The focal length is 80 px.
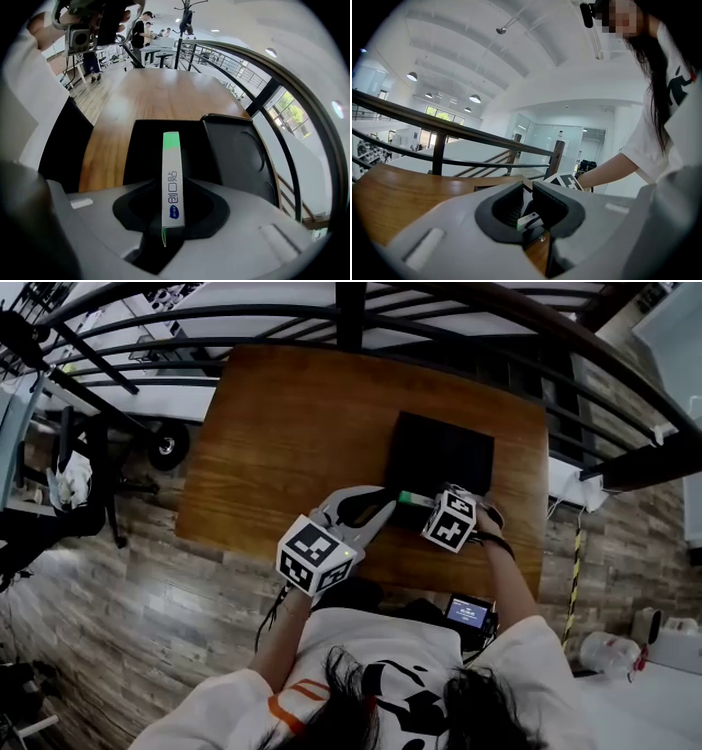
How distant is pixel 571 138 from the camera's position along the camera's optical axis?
3149 mm

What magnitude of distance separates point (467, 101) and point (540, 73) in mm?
4878

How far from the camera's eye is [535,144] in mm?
4210

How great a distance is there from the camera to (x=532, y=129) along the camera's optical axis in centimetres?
438.9

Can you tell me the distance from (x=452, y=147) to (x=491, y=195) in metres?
2.02

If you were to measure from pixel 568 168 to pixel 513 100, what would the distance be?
3.42m

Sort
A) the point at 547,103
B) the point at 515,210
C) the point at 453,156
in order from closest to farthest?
1. the point at 515,210
2. the point at 453,156
3. the point at 547,103

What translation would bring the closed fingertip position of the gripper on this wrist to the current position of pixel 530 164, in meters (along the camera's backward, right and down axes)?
(-0.920, 0.027, 0.257)

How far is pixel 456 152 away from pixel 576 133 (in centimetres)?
386.3

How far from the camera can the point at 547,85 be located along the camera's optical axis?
79.26 inches

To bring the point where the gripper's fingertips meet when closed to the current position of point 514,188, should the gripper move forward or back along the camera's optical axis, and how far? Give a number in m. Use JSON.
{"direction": "back", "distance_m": 0.025}

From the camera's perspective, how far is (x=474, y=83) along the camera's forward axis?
3324 mm

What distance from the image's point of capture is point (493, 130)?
154.68 inches

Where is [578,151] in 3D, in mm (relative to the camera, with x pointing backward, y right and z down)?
(-2873, 1955, 407)

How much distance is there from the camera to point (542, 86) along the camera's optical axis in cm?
216.2

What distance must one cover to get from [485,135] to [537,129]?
12.905 feet

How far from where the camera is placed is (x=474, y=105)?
4700 mm

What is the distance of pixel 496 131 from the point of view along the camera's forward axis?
3.69 m

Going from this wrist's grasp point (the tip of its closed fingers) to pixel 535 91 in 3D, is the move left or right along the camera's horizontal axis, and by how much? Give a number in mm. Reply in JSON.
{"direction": "right", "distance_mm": 210}

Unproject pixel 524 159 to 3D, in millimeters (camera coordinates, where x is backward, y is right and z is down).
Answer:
(-4070, -164, 971)

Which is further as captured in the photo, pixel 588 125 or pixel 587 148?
pixel 587 148

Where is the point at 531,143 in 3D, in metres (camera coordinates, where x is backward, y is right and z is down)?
(-4.371, 0.204, 0.155)

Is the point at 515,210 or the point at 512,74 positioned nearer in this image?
the point at 515,210

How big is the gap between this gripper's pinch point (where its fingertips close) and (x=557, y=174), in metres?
0.08

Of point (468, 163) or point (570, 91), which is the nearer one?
point (468, 163)

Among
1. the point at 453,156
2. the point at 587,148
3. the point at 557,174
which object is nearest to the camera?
the point at 557,174

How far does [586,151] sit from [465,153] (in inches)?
214.29
